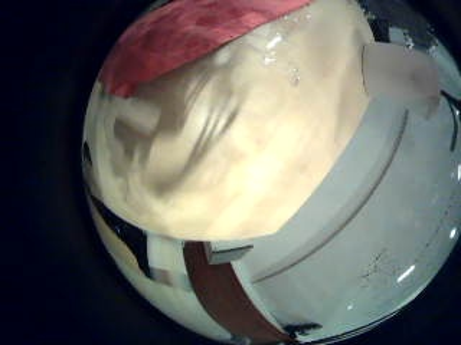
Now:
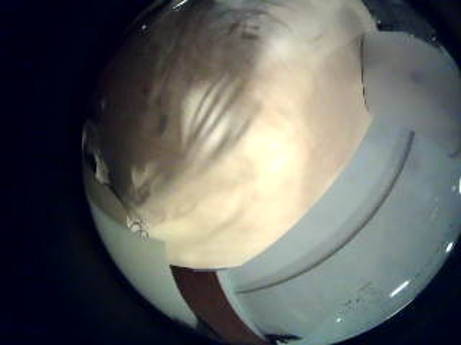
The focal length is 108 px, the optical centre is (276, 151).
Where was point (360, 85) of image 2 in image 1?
[360, 79]
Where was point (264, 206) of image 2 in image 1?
[316, 146]
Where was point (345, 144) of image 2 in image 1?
[353, 114]
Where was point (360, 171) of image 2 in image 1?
[361, 150]
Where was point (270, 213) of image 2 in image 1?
[316, 155]
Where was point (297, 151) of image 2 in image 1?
[334, 111]
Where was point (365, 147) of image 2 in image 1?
[364, 130]
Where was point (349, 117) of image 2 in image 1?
[355, 97]
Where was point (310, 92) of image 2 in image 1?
[341, 82]
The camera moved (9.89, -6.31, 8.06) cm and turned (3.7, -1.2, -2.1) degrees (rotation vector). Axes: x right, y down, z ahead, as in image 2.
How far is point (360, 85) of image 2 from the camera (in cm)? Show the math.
Same point in image 1: (360, 79)
Lens distortion: too large to triangulate
Estimated depth ≈ 12.0 cm
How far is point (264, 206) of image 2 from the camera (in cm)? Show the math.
Same point in image 1: (316, 146)
Lens distortion: small
Without the rotation = (316, 146) rotated by (-3.7, 1.2, 2.1) degrees = (319, 154)
Shift in x = 319 − 264 = 55 px
Pixels from centre = 319 − 276 = 43 px
Depth = (focal length × move right − pixels from centre × move ahead) / shift = (108 × 9.89 − 43 × 8.06) / 55 = (1068.12 − 346.58) / 55 = 721.54 / 55 = 13.1 cm
